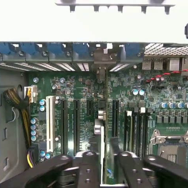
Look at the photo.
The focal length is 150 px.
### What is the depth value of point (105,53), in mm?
133 mm.

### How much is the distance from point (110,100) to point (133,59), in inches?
4.6 in.

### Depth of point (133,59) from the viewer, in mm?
135 mm.

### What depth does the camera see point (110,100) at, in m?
0.244 m.

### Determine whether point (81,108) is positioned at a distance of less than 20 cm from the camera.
Nope.

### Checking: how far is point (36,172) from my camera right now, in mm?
85 mm.

